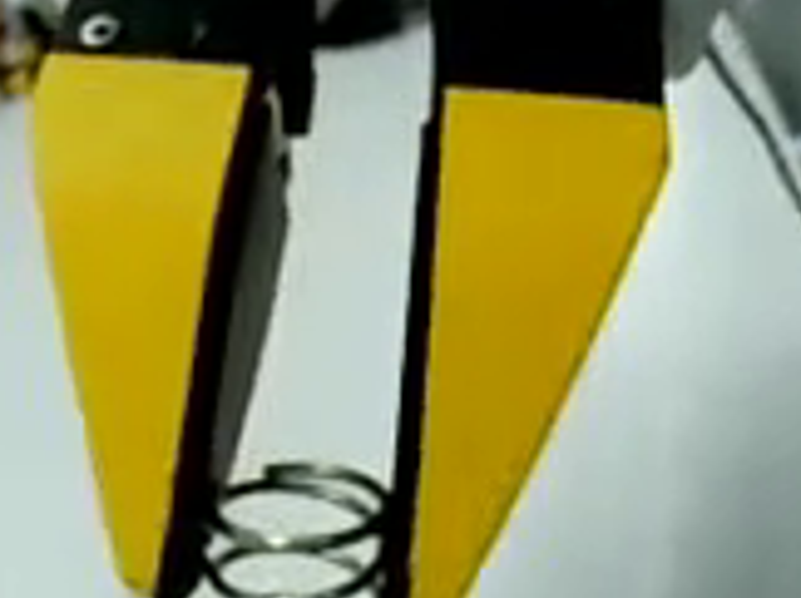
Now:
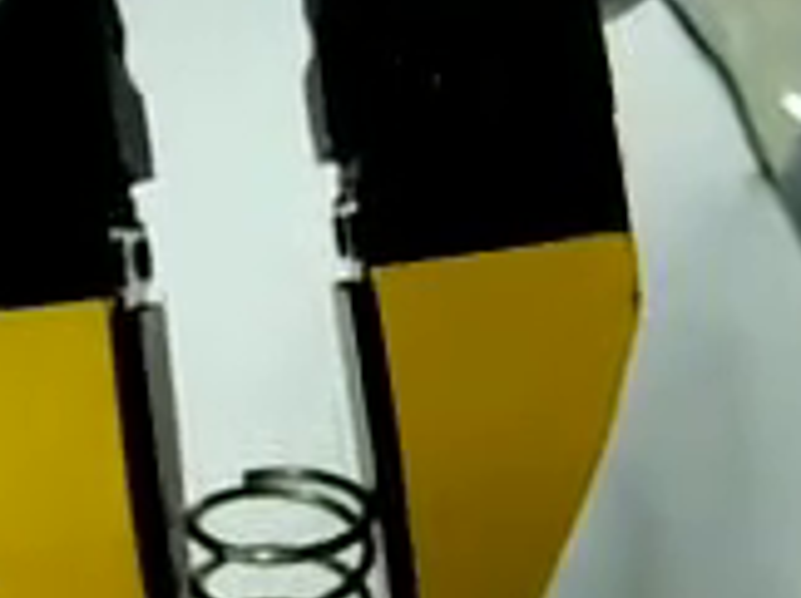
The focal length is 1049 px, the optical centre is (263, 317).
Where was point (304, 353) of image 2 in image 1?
hidden
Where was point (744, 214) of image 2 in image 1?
out of view
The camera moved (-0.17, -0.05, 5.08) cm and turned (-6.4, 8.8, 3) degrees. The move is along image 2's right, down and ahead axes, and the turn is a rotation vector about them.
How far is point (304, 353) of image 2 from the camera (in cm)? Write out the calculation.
In image 1: hidden, so can't triangulate
Depth ~ 29.0 cm
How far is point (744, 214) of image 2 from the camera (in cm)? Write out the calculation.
In image 1: out of view, so can't triangulate
Depth ~ 33.4 cm
